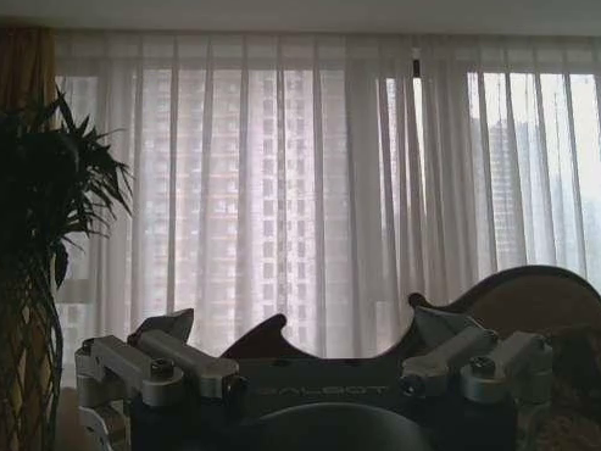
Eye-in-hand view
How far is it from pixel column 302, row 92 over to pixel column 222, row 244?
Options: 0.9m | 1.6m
0.9m
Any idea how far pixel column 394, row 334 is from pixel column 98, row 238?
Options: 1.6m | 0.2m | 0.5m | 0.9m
1.6m
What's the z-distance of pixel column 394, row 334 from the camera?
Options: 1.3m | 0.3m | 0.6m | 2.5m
2.5m
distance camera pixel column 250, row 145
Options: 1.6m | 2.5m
2.5m
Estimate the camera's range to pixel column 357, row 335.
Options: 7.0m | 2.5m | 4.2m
2.5m
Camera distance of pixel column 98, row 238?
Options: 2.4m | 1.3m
2.4m
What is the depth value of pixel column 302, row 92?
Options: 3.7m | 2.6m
2.6m
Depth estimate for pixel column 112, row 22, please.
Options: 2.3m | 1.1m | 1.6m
2.3m
